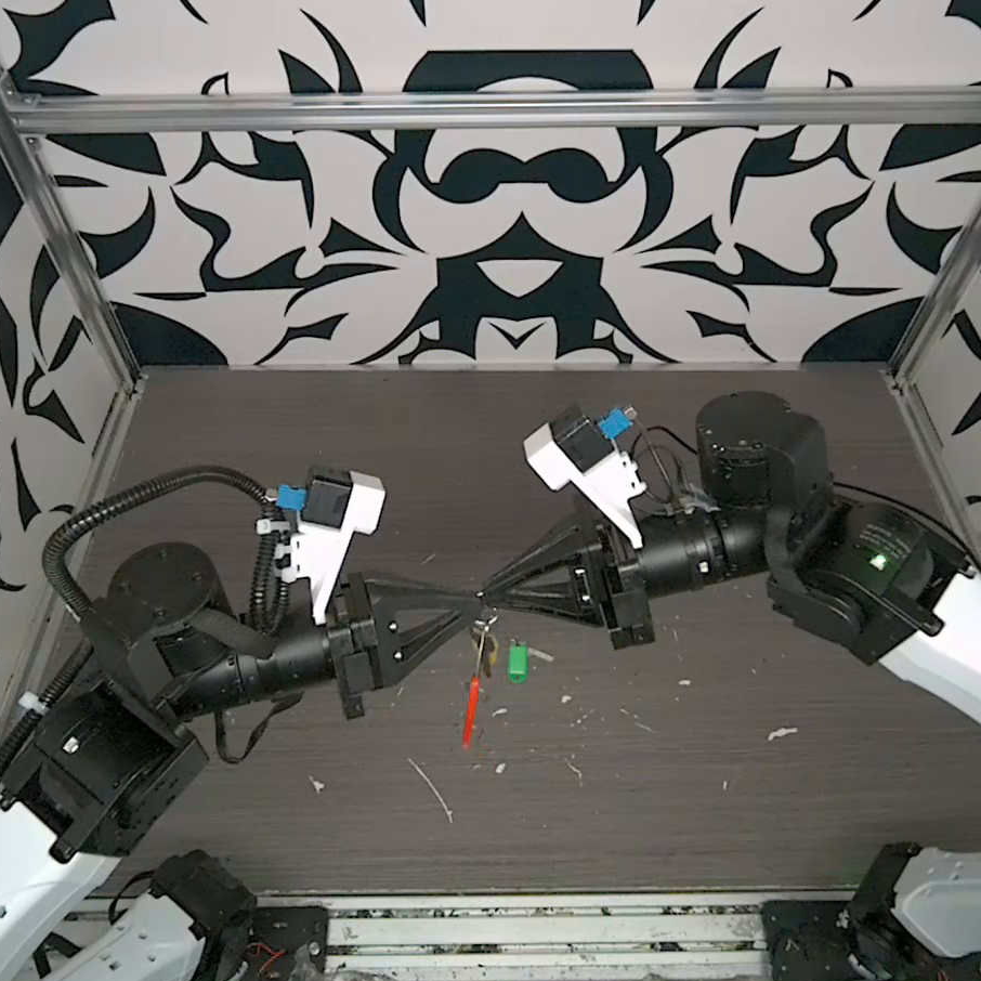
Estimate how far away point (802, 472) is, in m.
0.460
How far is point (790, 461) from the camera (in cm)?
45.3
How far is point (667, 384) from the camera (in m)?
1.256
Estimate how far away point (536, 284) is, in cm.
116.3
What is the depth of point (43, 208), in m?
1.024
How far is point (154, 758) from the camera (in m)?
0.453
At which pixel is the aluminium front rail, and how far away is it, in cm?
(467, 943), 76.1 cm
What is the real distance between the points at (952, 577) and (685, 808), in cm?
47.5
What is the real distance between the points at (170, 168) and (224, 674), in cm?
76.0
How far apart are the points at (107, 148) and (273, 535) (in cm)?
74.7
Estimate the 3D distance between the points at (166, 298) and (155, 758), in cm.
88.1
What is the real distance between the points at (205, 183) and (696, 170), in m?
0.620
